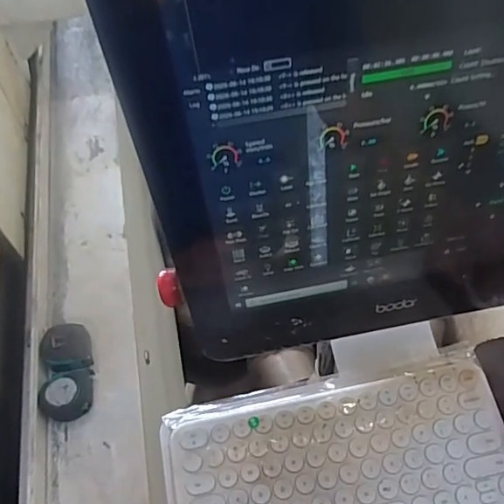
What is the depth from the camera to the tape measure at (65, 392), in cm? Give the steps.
Edge pixels: (37, 395), (93, 395)
Actual span across the view ≈ 8.7 cm
Span in pixels = 93 - 37 = 56 px
Focal length ≈ 520 px
Distance = focal length · actual span / span in pixels = 520 · 8.7 / 56 = 80.8 cm
